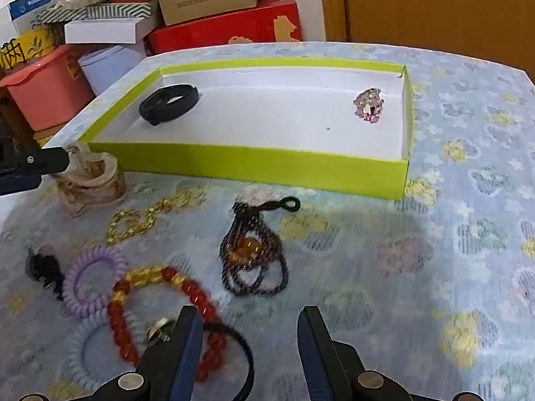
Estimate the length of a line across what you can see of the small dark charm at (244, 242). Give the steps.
True size ≈ 3.6 cm
Edges: (223, 239), (282, 249)
Size in the image = √((282 - 223)² + (249 - 239)²) = 60 px
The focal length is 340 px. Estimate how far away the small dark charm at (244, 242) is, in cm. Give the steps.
Distance = focal length × true size / size in the image = 340 × 3.6 / 60 = 20.4 cm
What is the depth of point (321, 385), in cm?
8.2
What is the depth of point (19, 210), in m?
0.291
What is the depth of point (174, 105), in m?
0.318
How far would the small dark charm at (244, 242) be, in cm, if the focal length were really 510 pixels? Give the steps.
Distance = focal length × true size / size in the image = 510 × 3.6 / 60 = 30.6 cm
